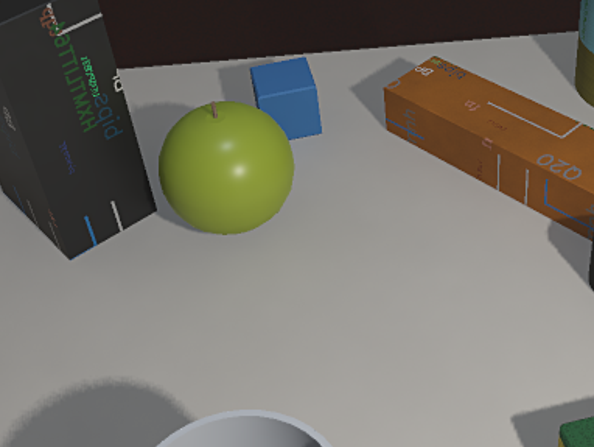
Query: How much more depth does the spot at pixel (405, 81) have than the spot at pixel (157, 365)?
Result: roughly 11.1 centimetres
Query: How much more depth does the spot at pixel (398, 28) have than the spot at pixel (562, 204)?
Result: roughly 199.5 centimetres
Query: How much more depth does the spot at pixel (468, 122) have than the spot at pixel (285, 391)?
Result: roughly 9.4 centimetres
Query: Checking: how far is the spot at pixel (496, 47) from my camera right now?
Result: roughly 72.9 centimetres
Query: Can you estimate how far the spot at pixel (405, 81) is from the spot at pixel (496, 47)?
Result: roughly 11.9 centimetres
